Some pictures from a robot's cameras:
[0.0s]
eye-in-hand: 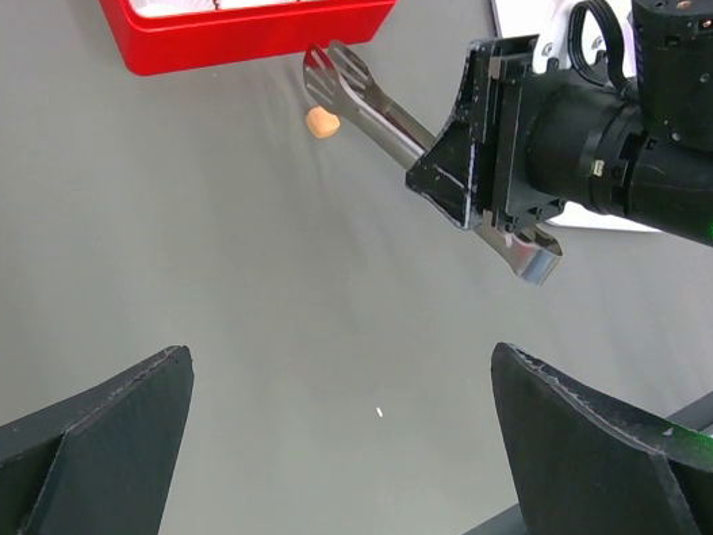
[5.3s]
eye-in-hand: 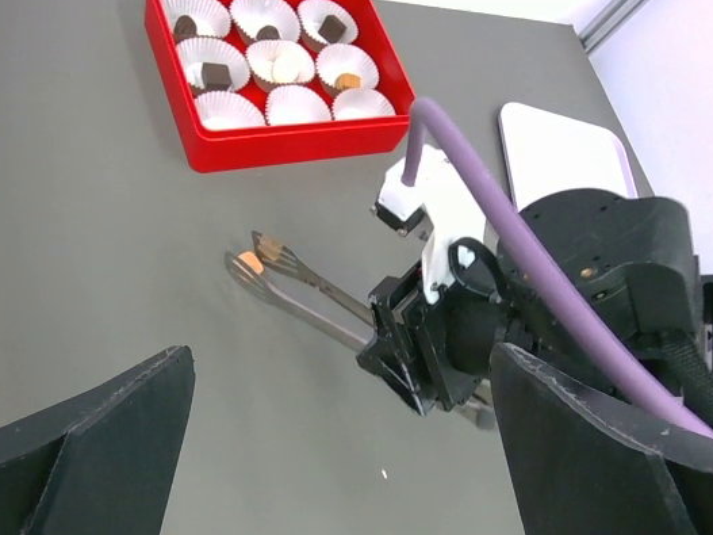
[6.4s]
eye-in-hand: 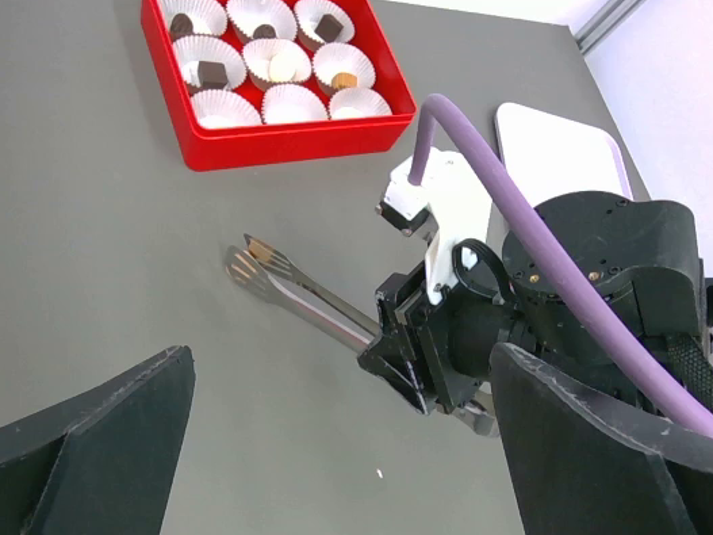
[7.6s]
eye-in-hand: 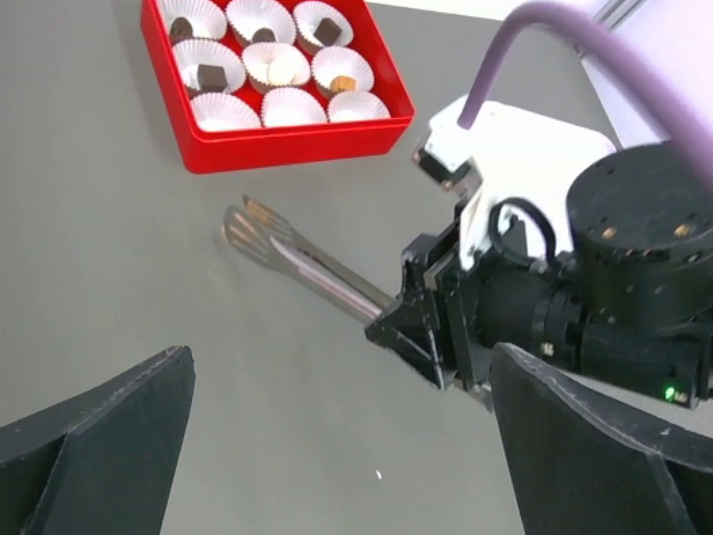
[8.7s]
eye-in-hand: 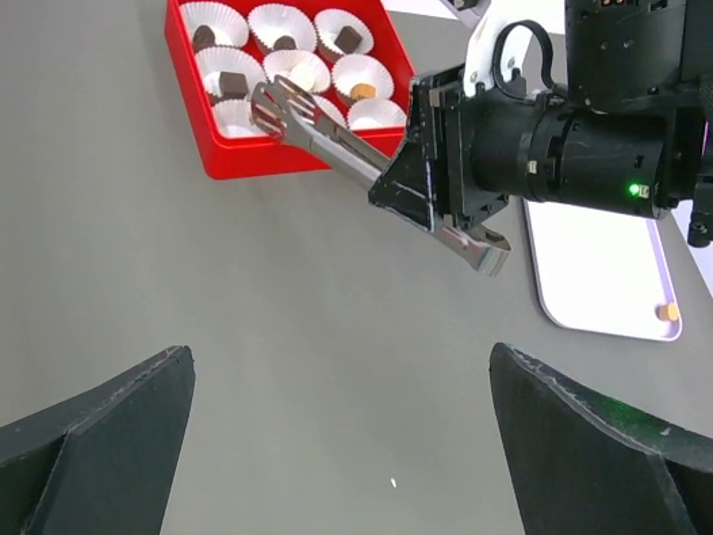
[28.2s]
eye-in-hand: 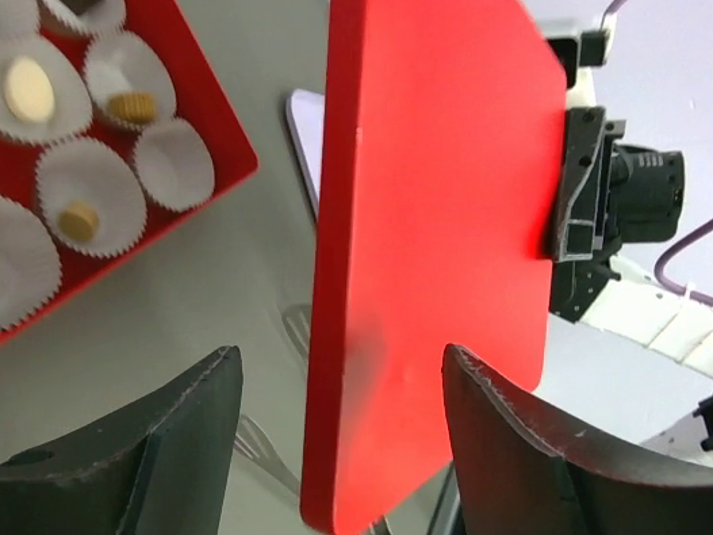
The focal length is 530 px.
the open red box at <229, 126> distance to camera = 405 mm
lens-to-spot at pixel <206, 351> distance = 398 mm
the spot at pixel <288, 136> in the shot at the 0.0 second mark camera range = 467 mm
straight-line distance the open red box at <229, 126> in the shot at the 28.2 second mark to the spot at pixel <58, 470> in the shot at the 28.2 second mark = 374 mm
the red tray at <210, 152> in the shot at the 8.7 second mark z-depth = 497 mm
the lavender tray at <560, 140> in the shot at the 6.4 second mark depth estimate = 765 mm
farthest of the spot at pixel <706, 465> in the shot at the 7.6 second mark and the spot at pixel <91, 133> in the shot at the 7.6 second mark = the spot at pixel <91, 133> in the shot at the 7.6 second mark
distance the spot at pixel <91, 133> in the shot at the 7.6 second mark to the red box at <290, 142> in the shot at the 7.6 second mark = 187 mm
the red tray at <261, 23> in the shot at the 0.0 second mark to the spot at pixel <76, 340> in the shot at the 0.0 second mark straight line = 284 mm
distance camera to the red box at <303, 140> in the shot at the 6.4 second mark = 537 mm
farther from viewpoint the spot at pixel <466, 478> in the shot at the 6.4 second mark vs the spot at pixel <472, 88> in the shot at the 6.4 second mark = the spot at pixel <472, 88> in the shot at the 6.4 second mark
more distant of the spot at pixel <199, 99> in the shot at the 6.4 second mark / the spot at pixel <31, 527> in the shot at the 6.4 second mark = the spot at pixel <199, 99> in the shot at the 6.4 second mark
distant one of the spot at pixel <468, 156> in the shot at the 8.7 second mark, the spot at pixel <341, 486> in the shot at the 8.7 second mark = the spot at pixel <341, 486> in the shot at the 8.7 second mark
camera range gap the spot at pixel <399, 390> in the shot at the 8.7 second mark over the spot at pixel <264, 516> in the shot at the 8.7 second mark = 91 mm
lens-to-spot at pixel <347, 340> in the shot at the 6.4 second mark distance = 508 mm
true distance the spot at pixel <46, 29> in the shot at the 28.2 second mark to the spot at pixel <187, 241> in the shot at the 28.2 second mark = 166 mm
